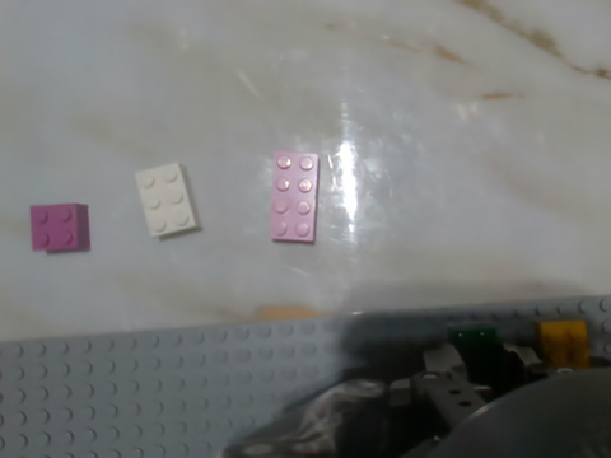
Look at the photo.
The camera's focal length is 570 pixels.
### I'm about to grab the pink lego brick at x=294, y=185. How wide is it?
16 millimetres.

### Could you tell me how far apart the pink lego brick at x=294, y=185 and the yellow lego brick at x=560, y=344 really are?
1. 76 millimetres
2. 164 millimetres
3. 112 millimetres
3. 112 millimetres

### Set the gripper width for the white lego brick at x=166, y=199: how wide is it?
16 millimetres.

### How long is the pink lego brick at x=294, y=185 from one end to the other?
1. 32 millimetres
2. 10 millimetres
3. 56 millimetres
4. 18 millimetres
1. 32 millimetres

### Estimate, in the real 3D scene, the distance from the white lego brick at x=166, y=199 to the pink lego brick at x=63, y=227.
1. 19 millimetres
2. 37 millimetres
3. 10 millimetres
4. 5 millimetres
2. 37 millimetres

